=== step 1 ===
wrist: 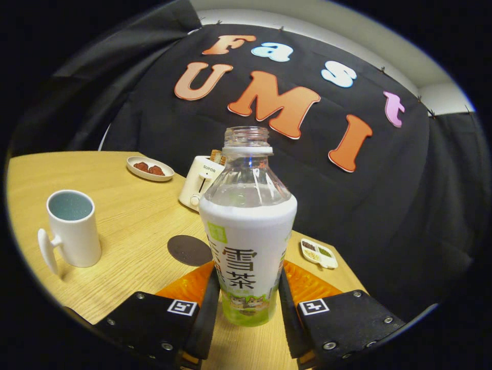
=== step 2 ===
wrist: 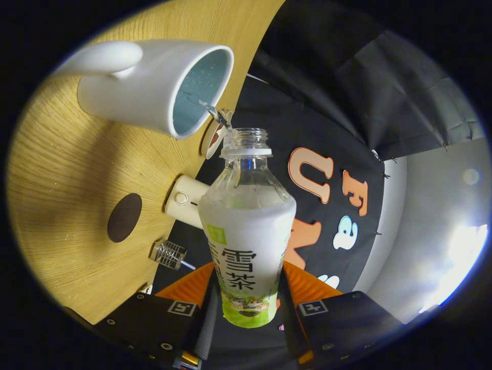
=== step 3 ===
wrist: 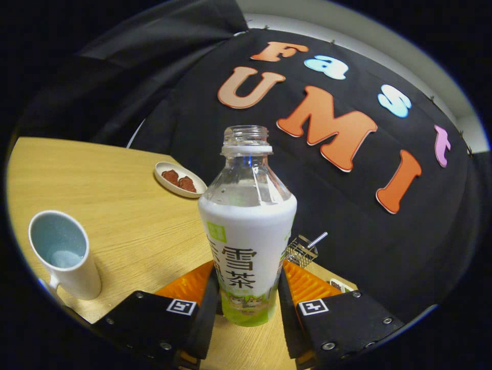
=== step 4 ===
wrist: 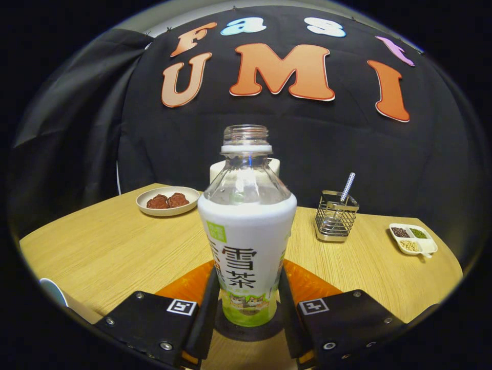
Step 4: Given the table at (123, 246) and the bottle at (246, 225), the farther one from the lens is the table.
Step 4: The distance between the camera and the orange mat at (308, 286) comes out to 8.8 centimeters.
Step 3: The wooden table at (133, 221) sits 25.0 centimeters from the camera.
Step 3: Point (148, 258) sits 19.8 centimeters from the camera.
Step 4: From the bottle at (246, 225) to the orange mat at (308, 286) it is 7.0 centimeters.
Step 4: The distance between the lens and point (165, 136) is 61.6 centimeters.
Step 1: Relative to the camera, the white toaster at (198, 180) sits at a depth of 39.4 centimeters.
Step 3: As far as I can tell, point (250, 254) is 8.3 centimeters from the camera.
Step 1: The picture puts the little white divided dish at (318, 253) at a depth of 45.0 centimeters.
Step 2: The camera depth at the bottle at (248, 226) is 7.7 centimeters.
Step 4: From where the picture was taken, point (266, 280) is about 9.5 centimeters away.
